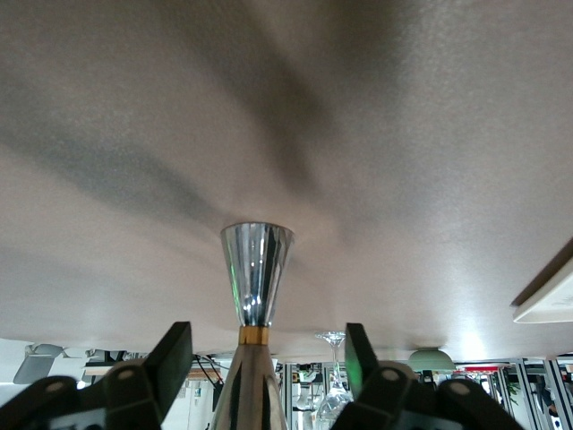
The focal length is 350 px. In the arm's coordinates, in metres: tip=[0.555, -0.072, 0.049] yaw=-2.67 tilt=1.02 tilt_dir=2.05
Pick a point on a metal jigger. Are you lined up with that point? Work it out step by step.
Metal jigger: pixel (255, 246)
Spot straight below the gripper: (267, 348)
Error right in the image ≈ -0.005 m
Error up in the image ≈ 0.019 m
Image right, in the arm's axes = (cos(yaw), sin(yaw)) = (cos(-2.67), sin(-2.67)) = (-0.891, -0.454)
Image up, in the arm's axes = (-sin(yaw), cos(yaw)) = (0.454, -0.891)
Move = error right × image right + error up × image up = -0.005 × (-0.891, -0.454) + 0.019 × (0.454, -0.891) = (0.013, -0.015) m
Target = tip + move = (0.555, -0.072) + (0.013, -0.015) = (0.568, -0.087) m
Length of the move = √(0.013² + (-0.015)²) = 0.01985 m
Lined up (within 0.02 m)? 0.01985 < 0.02, so yes
